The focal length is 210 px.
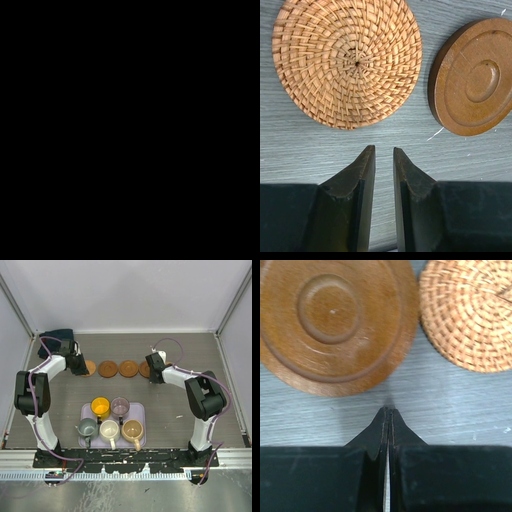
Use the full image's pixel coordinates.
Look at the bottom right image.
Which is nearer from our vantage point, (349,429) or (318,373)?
(318,373)

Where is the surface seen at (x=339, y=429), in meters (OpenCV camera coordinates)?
(-0.035, 0.033, 0.154)

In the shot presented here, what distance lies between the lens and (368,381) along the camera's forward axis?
0.14 metres

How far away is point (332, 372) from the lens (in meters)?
0.13

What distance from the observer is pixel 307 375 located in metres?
0.13

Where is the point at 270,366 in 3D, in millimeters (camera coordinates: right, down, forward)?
(-73, -12, 131)

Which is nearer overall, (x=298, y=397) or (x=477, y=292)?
(x=477, y=292)

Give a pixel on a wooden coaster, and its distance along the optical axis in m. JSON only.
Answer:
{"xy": [323, 323], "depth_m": 0.129}

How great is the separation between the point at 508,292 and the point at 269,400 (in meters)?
0.17

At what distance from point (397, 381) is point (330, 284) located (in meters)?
0.07

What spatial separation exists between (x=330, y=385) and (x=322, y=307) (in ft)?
0.16

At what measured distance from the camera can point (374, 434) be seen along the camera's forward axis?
0.313 feet

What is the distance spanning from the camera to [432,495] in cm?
3.0

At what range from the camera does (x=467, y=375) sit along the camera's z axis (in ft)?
0.47

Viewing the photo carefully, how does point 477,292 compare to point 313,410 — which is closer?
point 477,292

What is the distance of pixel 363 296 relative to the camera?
0.408ft

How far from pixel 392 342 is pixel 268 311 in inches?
3.02

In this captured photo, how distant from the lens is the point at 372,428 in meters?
0.10
